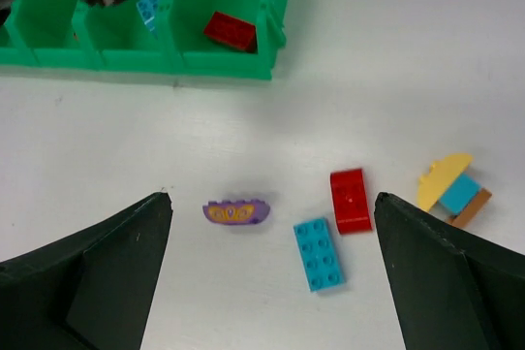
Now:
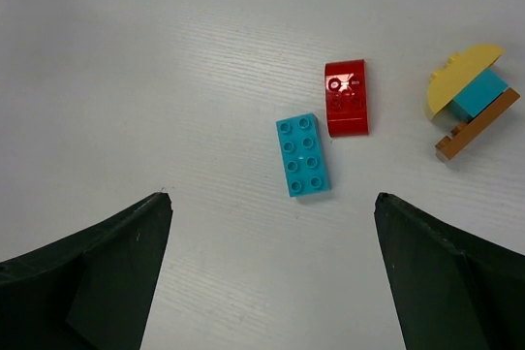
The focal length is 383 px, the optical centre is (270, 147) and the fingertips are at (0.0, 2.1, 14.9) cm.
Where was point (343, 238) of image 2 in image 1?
[361, 326]
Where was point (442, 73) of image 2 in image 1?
[426, 178]
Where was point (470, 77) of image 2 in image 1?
[449, 180]
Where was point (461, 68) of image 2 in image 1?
[441, 173]
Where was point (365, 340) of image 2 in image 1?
out of view
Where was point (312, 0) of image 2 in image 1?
[313, 121]
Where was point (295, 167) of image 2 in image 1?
[313, 265]
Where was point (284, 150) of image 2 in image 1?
[302, 251]
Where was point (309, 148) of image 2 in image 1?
[323, 248]
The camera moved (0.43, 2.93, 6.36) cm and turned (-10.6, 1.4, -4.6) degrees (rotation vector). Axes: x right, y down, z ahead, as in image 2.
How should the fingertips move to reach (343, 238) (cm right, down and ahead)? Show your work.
Match in image 1: (361, 326)
Lens distortion: small, but there's too little parallax to triangulate reliably
Depth: about 30.7 cm
Right of the camera = (x - centre x) * depth / focal length = (343 - 270) * 30.7 / 383 = 5.9 cm
Down from the camera = (y - centre y) * depth / focal length = (238 - 147) * 30.7 / 383 = 7.3 cm
From the fingertips = (right, down, depth) - fingertips = (5.9, 7.3, 30.7) - (0.0, 2.1, 14.9) = (5.9, 5.2, 15.8) cm
Is that point where the fingertips would close? no
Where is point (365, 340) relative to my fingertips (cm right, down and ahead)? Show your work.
Match in image 1: out of view, so can't triangulate
Depth: about 29.4 cm
Right of the camera: about 7.4 cm
Down from the camera: about 15.0 cm
From the fingertips = (right, down, depth) - fingertips = (7.4, 15.0, 29.4) - (0.0, 2.1, 14.9) = (7.4, 12.9, 14.5) cm
Is that point where the fingertips would close? no
